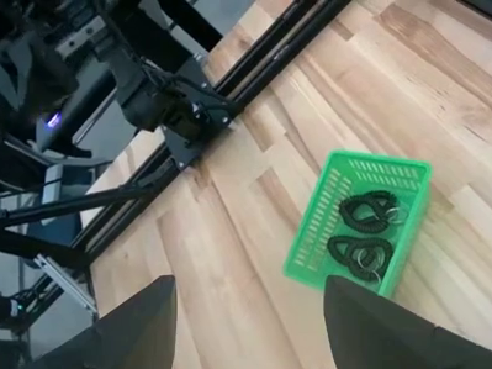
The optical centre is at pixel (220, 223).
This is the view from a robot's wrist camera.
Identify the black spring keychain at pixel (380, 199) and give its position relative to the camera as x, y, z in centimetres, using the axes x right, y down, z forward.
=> [18.5, -2.8, 44.7]
